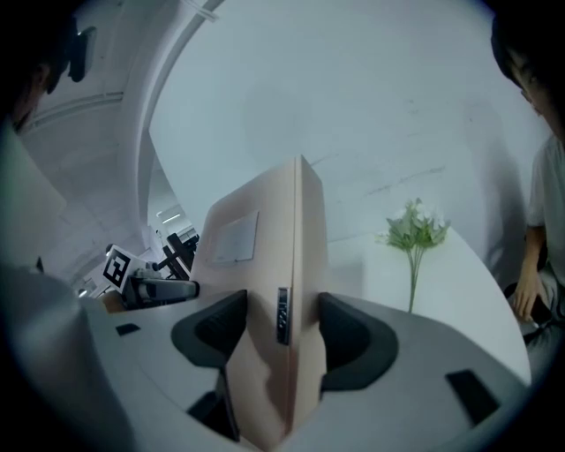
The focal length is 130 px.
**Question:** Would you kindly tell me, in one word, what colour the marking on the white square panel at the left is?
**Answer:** Black

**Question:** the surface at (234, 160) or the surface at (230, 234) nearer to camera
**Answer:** surface at (230, 234)

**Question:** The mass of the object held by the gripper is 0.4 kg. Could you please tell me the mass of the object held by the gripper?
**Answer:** The mass of the held object is 0.4 kg.

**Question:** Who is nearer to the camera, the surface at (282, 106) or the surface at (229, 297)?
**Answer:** surface at (229, 297)

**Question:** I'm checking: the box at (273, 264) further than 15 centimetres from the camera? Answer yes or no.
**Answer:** no

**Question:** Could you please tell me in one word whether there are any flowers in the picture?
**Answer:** Yes

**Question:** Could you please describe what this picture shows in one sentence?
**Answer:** A gripper with dark pads holds a pale pinkish-beige box-like object above a white surface where a sprig of white flowers with green leaves lies, with people partly visible at the sides.

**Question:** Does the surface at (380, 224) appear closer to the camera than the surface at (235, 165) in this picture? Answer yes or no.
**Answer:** yes

